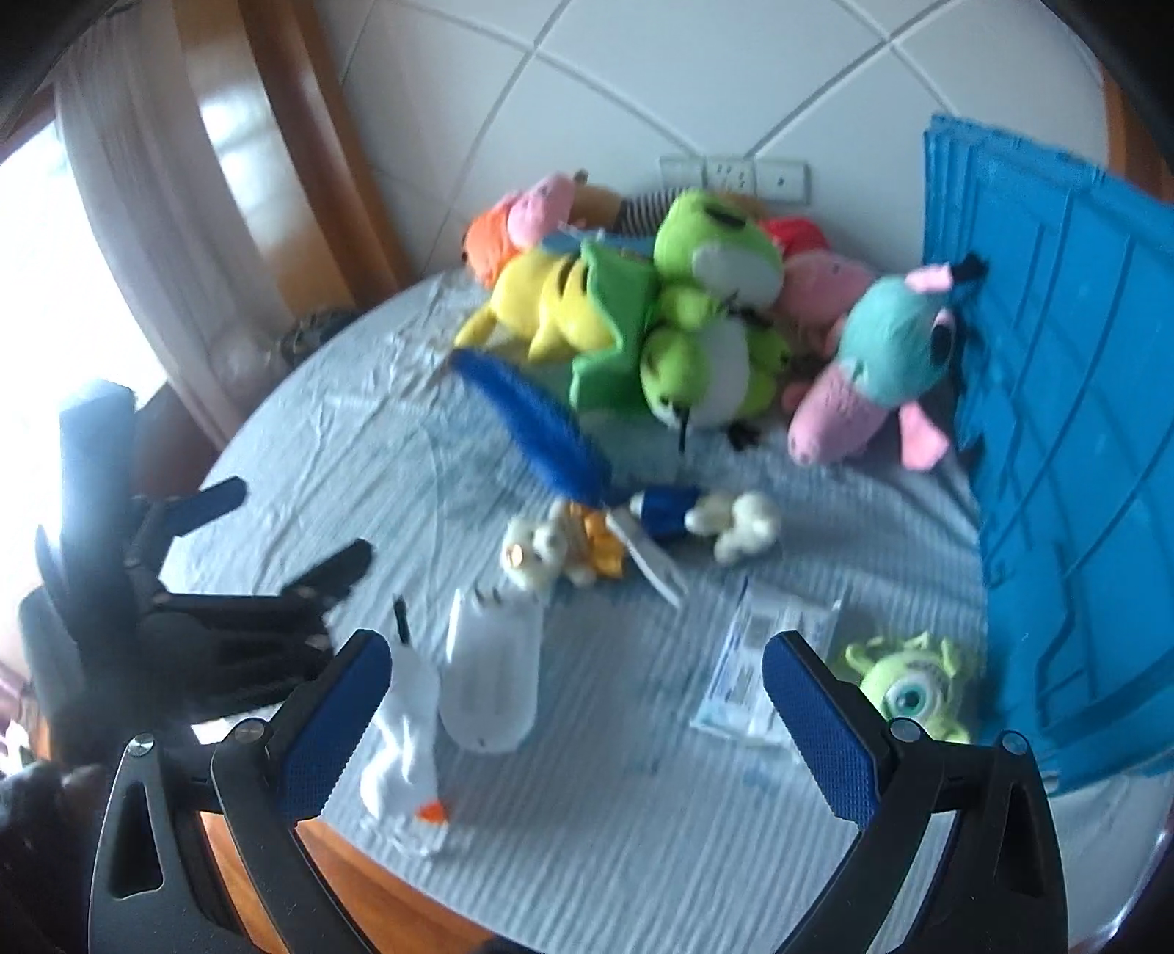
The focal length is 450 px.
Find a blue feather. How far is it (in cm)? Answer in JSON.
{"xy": [564, 459], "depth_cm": 37.7}
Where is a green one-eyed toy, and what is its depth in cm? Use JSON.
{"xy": [919, 677], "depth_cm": 18.5}
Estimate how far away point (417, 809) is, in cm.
21.9
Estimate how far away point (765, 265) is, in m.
0.31
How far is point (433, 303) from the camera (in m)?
0.76
